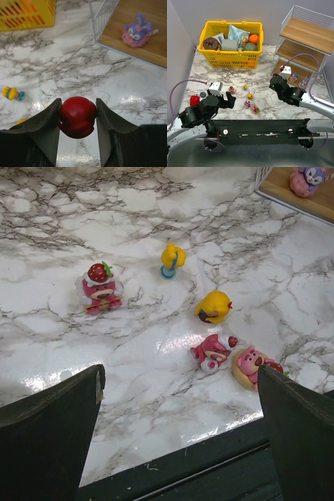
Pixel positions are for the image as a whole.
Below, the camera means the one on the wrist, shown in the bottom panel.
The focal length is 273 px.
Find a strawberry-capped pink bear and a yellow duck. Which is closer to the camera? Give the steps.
Strawberry-capped pink bear: pixel (99, 289), depth ≈ 30.9 cm
Yellow duck: pixel (172, 259), depth ≈ 34.5 cm
Comparison: 30.9 < 34.5
Closer to the camera: strawberry-capped pink bear
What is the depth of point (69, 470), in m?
0.108
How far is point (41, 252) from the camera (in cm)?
34.8
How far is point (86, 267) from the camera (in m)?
0.360
